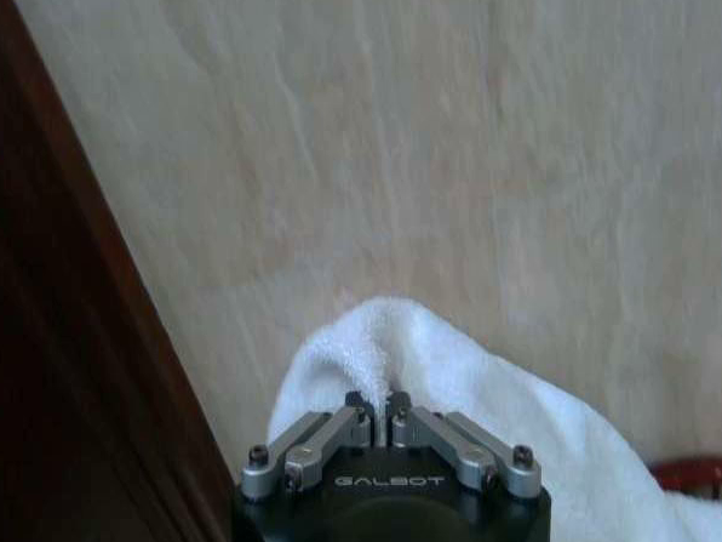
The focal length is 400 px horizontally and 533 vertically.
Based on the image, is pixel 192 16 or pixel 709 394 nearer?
pixel 192 16

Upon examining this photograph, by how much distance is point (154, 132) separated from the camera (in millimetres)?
235

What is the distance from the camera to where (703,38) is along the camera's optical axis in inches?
8.24

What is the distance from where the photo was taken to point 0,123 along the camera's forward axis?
0.209 m

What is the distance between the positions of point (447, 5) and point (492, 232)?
4.12 inches

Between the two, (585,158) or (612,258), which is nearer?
(585,158)

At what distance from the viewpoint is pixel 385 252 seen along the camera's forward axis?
0.259 meters

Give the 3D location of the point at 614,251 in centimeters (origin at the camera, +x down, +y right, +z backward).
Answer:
(-1.0, 16.5, -25.4)

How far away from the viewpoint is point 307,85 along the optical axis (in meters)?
0.224

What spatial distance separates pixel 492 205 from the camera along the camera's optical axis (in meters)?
0.246

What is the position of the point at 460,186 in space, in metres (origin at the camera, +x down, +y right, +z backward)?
(-0.039, 0.062, -0.242)

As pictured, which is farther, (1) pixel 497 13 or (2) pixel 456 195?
(2) pixel 456 195

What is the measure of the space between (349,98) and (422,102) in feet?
0.137

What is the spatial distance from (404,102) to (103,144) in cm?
18.5

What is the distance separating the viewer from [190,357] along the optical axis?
0.293 m

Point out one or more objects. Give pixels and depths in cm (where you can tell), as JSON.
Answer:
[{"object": "towel", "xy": [448, 376]}, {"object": "beige tiled wall", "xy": [448, 159], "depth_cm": 23.6}]

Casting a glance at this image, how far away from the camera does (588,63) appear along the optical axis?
21.6 centimetres

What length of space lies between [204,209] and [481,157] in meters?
0.176
